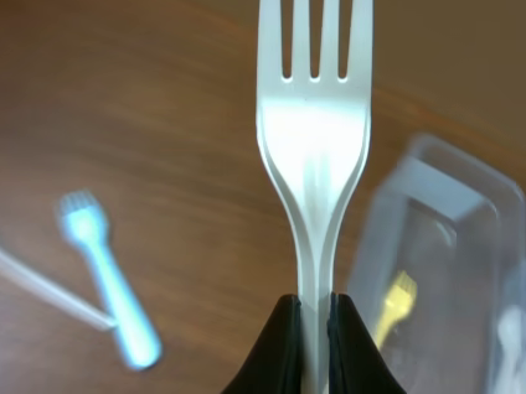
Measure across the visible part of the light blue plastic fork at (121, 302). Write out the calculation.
True span ≈ 15.6 cm
Edges: (69, 194), (151, 363)
Span in the image = √((151 - 69)² + (363 - 194)²) = 188 px
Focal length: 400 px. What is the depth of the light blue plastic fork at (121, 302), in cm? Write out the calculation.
Depth = focal length × true span / span in the image = 400 × 15.6 / 188 = 33.2 cm
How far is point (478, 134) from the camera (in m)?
0.59
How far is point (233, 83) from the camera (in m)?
0.47
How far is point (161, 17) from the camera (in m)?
0.48
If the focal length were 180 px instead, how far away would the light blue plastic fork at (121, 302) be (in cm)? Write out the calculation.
Depth = focal length × true span / span in the image = 180 × 15.6 / 188 = 14.9 cm
